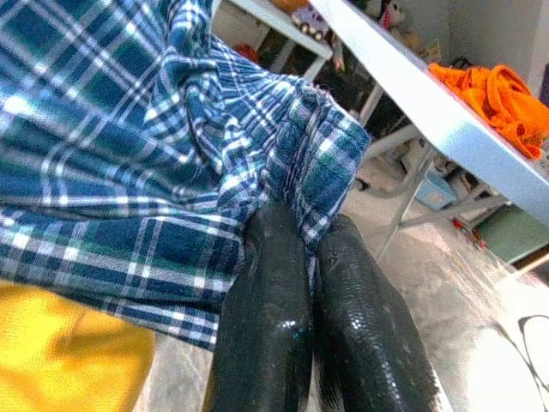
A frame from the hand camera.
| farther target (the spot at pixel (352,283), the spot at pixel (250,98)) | The spot at pixel (250,98). |
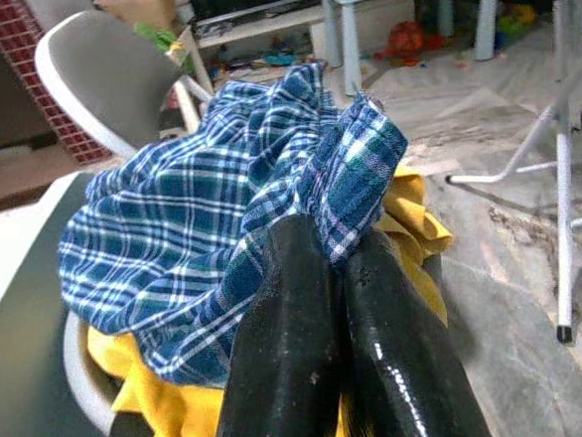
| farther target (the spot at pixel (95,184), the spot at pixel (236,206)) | The spot at pixel (95,184). |
